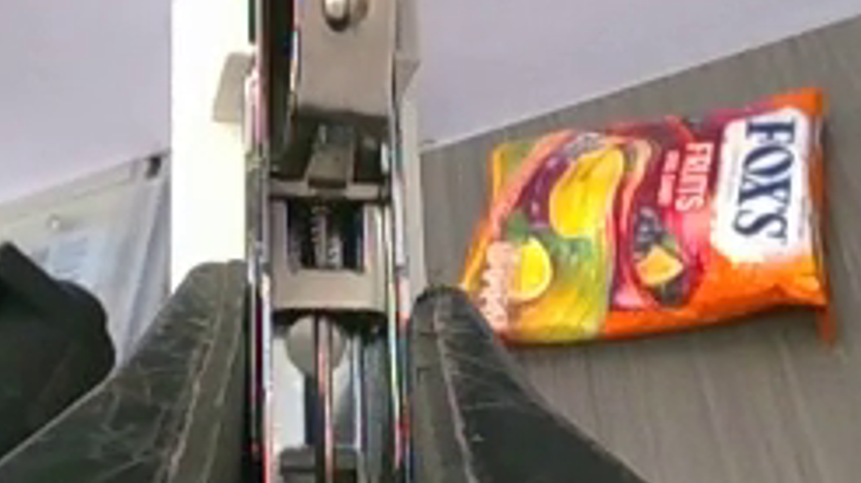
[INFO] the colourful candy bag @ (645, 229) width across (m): 0.139
